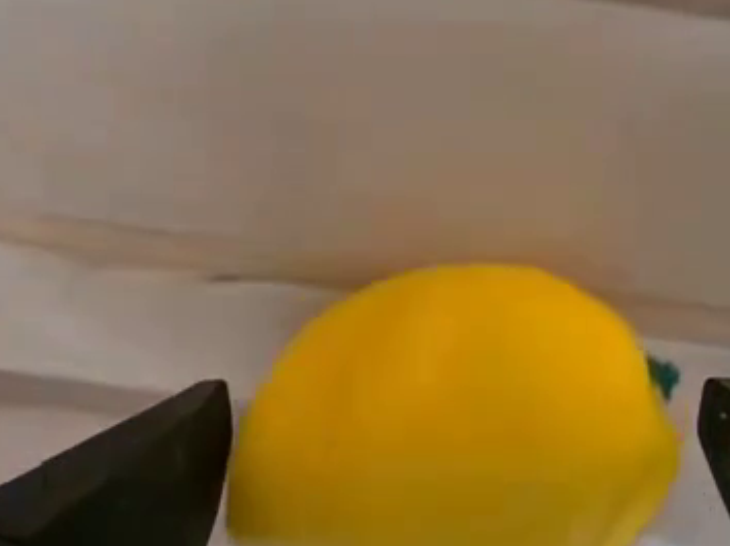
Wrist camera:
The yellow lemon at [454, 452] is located 1.0 in from the end effector's fingertips.
